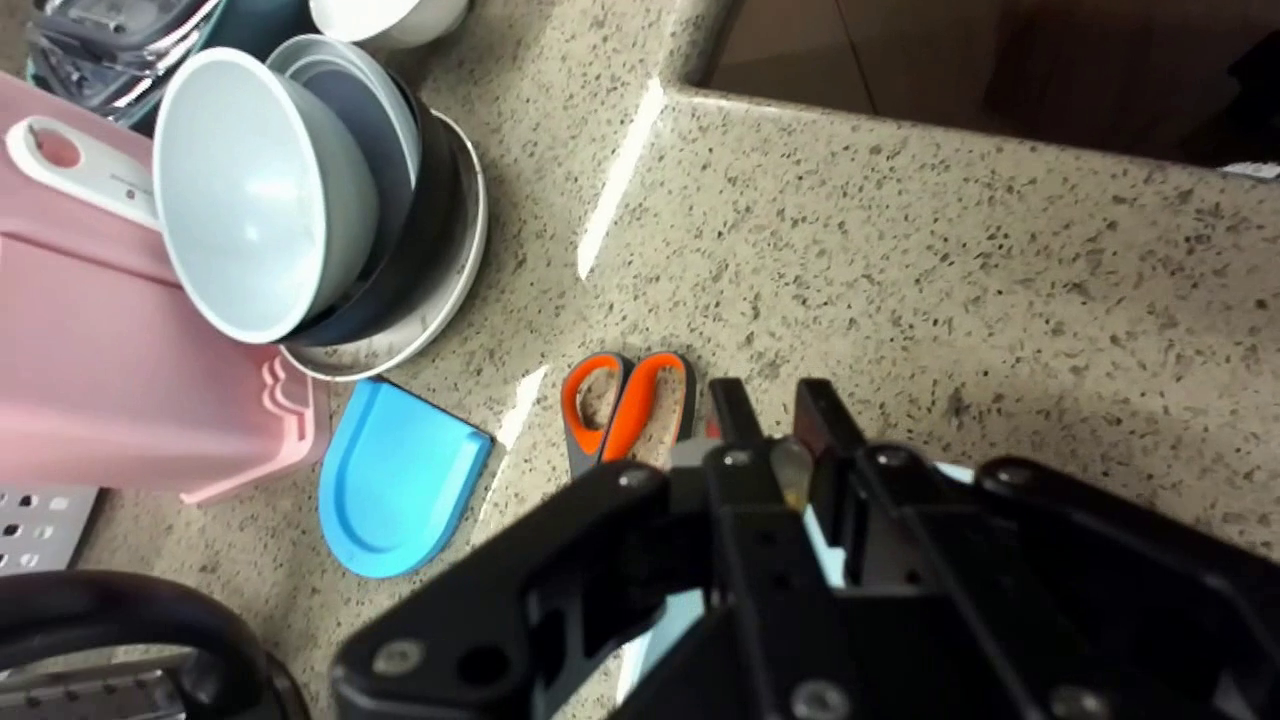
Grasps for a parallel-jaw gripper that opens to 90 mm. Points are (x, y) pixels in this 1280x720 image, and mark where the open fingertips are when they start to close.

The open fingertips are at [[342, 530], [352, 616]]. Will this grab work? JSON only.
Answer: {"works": false, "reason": "finger_hits_object"}

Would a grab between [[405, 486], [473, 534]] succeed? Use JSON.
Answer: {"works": true}

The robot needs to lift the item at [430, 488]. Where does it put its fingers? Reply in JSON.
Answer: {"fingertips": [[405, 489], [474, 530]]}

